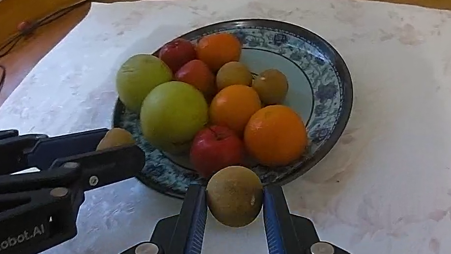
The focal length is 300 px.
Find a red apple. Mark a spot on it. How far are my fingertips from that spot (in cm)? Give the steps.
Where the fingertips would meet: pixel (238, 202), depth: about 12.9 cm
Red apple: pixel (217, 147), depth: about 16.5 cm
Forward = object depth - fingertip depth = 16.5 - 12.9 = 3.6 cm
Right of the fingertips: about -1.1 cm
Down from the fingertips: about -2.1 cm
Straight-line distance = sqrt(forward^2 + right^2 + down^2) = sqrt(3.6^2 + (-1.1)^2 + (-2.1)^2) = 4.3 cm
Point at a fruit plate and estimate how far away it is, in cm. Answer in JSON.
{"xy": [316, 72], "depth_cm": 22.4}
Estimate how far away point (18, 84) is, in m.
0.343
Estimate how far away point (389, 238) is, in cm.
14.1
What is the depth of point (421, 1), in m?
0.291
